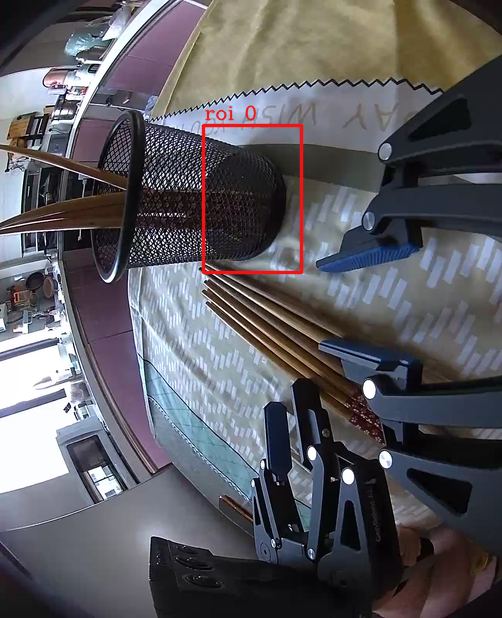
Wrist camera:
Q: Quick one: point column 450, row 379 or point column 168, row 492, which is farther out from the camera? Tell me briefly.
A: Point column 168, row 492, it's more distant.
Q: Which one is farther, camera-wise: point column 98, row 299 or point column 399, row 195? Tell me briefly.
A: Point column 98, row 299 is further away.
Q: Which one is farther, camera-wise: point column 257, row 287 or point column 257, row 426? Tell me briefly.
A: Probably point column 257, row 426.
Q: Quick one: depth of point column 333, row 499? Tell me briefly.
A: 83mm.
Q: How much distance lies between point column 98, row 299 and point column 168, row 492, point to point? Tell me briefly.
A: Just about 1310mm.
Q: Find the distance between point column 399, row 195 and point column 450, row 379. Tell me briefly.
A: Just about 97mm.
